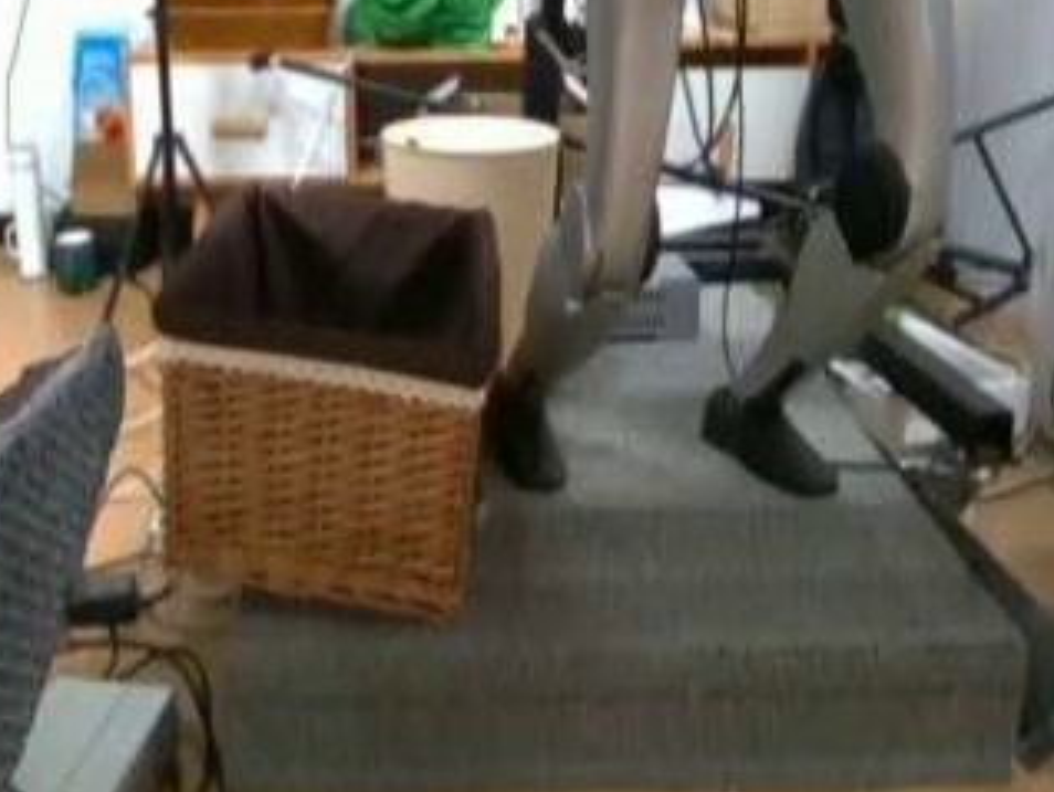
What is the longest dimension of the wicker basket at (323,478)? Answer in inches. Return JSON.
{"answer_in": 11.5}
